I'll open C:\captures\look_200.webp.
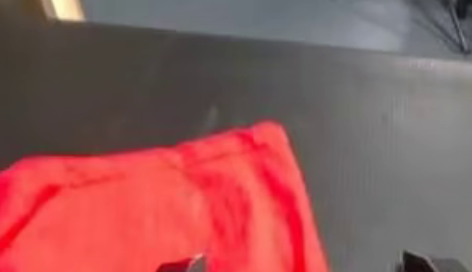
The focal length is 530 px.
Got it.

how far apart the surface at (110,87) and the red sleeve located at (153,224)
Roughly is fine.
12 centimetres
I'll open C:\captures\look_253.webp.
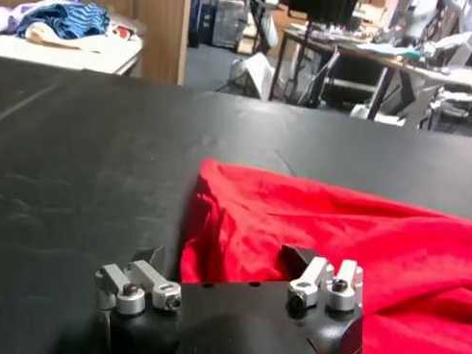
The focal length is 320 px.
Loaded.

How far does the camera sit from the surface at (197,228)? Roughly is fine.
25 centimetres
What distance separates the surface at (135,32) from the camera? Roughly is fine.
93 centimetres
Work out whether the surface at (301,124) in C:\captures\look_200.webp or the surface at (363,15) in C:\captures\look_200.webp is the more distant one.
the surface at (363,15) in C:\captures\look_200.webp
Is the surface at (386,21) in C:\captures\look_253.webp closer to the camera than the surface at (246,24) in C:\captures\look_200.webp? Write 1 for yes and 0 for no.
0
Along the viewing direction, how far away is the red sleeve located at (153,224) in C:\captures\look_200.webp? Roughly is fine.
24 centimetres
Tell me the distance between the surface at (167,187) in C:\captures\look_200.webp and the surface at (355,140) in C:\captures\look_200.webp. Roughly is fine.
10 centimetres
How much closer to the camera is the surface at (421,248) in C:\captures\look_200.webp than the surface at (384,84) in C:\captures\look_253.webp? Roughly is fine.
205 centimetres
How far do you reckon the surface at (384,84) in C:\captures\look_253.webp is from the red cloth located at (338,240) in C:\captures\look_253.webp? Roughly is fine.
232 centimetres
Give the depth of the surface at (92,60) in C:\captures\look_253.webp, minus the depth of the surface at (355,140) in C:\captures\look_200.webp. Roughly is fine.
36 centimetres
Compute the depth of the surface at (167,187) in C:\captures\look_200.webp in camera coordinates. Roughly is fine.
25 centimetres
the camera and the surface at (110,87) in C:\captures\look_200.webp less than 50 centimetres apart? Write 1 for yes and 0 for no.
1
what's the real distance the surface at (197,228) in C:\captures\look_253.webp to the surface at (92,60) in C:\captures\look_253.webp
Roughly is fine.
56 centimetres
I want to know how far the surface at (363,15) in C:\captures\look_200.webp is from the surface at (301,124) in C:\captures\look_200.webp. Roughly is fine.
186 centimetres
